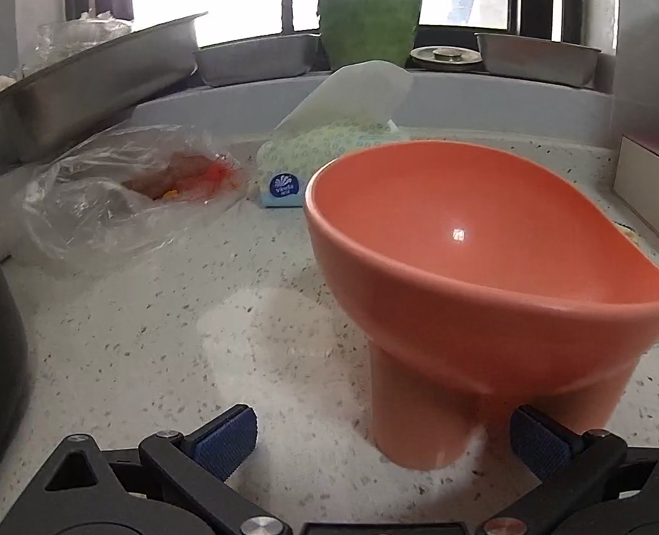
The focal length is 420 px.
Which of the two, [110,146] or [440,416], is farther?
[110,146]

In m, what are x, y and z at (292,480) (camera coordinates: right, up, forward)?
(-0.016, -0.078, 0.138)

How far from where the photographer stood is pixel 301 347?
0.205m

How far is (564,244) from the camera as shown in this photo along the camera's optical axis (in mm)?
163

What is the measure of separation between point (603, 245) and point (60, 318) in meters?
0.329

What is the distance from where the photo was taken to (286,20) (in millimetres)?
487

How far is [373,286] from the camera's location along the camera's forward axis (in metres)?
0.098

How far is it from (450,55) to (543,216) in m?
0.328

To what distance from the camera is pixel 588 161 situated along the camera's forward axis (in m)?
0.372

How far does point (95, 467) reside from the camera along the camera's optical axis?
0.238 ft

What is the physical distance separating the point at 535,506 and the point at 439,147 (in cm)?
17.0

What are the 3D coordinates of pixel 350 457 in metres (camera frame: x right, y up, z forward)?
(0.007, -0.072, 0.145)

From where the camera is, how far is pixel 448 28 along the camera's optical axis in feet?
1.569

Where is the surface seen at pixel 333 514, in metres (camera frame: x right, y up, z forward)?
(-0.001, -0.084, 0.124)

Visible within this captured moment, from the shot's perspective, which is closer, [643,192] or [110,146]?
[643,192]

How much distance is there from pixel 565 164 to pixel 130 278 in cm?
43.1

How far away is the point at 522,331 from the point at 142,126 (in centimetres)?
45.8

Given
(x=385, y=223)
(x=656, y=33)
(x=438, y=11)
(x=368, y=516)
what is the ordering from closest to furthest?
1. (x=368, y=516)
2. (x=385, y=223)
3. (x=656, y=33)
4. (x=438, y=11)

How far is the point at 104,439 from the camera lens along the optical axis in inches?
6.24

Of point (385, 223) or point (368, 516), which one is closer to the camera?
point (368, 516)

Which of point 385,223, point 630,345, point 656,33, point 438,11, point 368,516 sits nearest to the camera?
point 630,345

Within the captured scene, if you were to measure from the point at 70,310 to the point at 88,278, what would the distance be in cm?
4.6

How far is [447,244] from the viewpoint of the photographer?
18.9 cm
